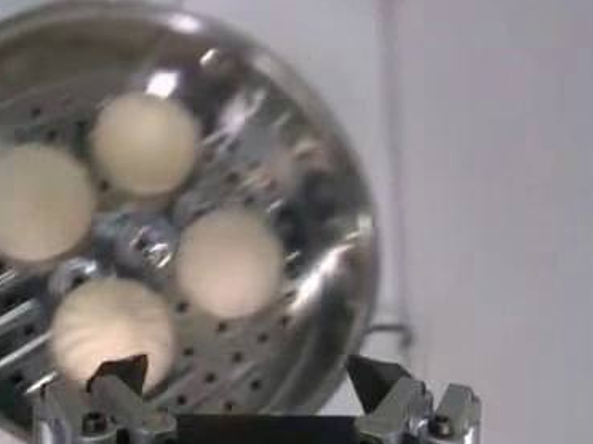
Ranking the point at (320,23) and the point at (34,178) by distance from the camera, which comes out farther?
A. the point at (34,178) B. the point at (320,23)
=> B. the point at (320,23)
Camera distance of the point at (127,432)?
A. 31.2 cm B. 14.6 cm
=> B. 14.6 cm
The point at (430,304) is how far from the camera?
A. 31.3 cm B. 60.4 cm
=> B. 60.4 cm
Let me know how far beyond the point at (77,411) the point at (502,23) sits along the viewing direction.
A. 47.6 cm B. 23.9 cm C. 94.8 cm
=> A. 47.6 cm
